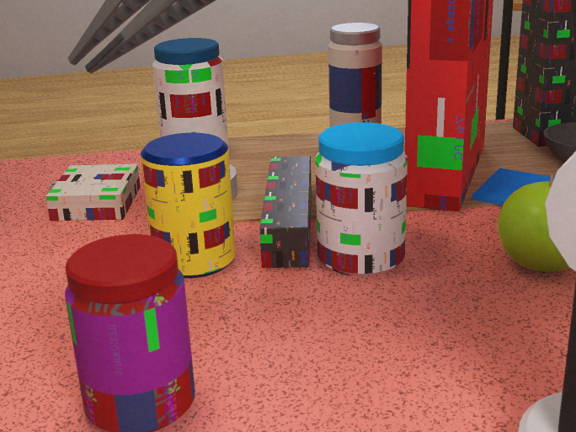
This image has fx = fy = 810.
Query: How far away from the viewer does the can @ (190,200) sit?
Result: 66.1 cm
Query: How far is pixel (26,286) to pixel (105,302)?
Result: 25.5 cm
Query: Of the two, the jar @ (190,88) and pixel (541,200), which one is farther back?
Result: the jar @ (190,88)
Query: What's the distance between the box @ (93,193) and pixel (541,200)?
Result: 42.8 cm
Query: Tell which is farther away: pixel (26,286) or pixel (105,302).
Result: pixel (26,286)
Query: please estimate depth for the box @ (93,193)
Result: 80.5 cm
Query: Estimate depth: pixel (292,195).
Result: 74.7 cm
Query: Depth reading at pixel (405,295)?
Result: 65.6 cm
